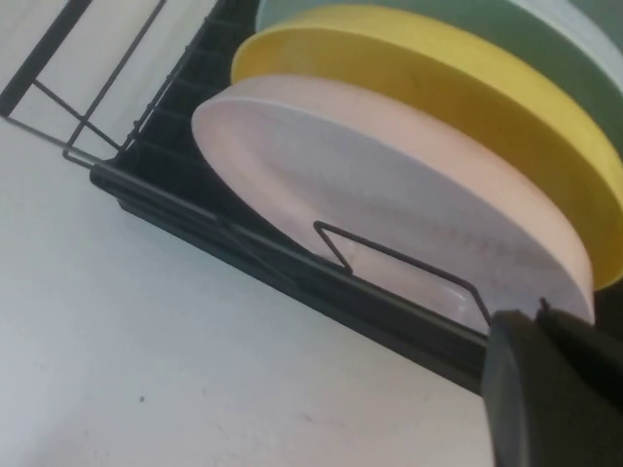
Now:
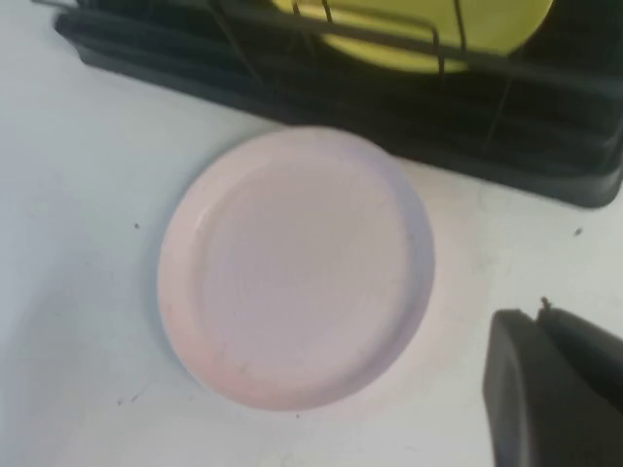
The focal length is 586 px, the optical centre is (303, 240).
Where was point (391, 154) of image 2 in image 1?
[427, 365]
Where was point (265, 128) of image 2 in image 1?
[289, 306]
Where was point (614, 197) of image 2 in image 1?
out of view
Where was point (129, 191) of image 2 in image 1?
[140, 355]
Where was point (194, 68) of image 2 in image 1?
[217, 237]
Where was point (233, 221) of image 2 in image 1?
[240, 414]
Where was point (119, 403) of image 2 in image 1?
out of view
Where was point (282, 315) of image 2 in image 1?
out of view
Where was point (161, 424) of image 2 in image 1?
out of view
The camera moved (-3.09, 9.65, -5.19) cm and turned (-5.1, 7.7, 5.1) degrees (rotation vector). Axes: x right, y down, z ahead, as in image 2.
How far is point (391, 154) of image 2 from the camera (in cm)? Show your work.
In image 1: (427, 365)
Lens distortion: small
Without the rotation = (427, 365) rotated by (5.1, -7.7, -5.1) degrees = (353, 302)
Disparity in y = 302 - 154 = 148 px
Pixels from centre = 302 - 240 = 62 px
Depth = (focal length × move down - pixels from centre × move ahead) / disparity = (586 × 9.65 - 62 × (-5.19)) / 148 = (5654.9 - (-321.78)) / 148 = 5976.68 / 148 = 40.4 cm
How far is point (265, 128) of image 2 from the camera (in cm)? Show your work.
In image 1: (289, 306)
Lens distortion: small
Without the rotation = (289, 306) rotated by (5.1, -7.7, -5.1) degrees = (214, 259)
Disparity in y = 259 - 128 = 131 px
Pixels from centre = 259 - 240 = 19 px
Depth = (focal length × move down - pixels from centre × move ahead) / disparity = (586 × 9.65 - 19 × (-5.19)) / 131 = (5654.9 - (-98.61)) / 131 = 5753.51 / 131 = 43.9 cm
